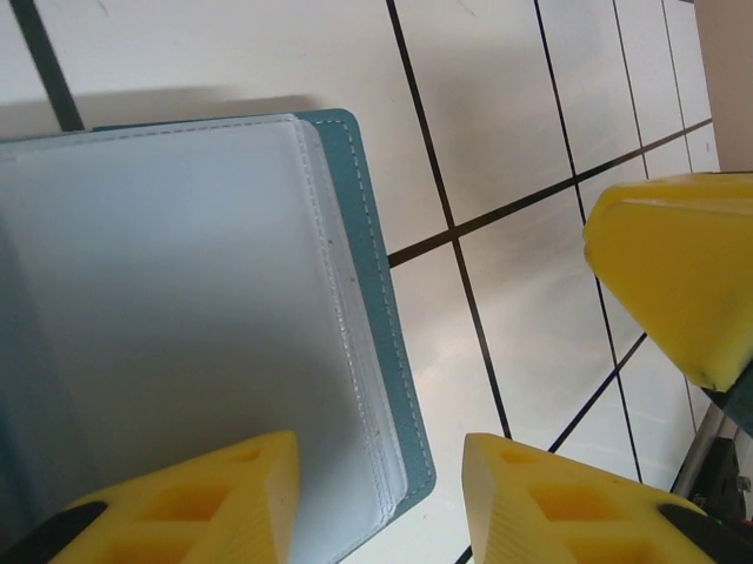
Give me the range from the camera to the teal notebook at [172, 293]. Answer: The depth of the teal notebook at [172, 293] is 83 mm.
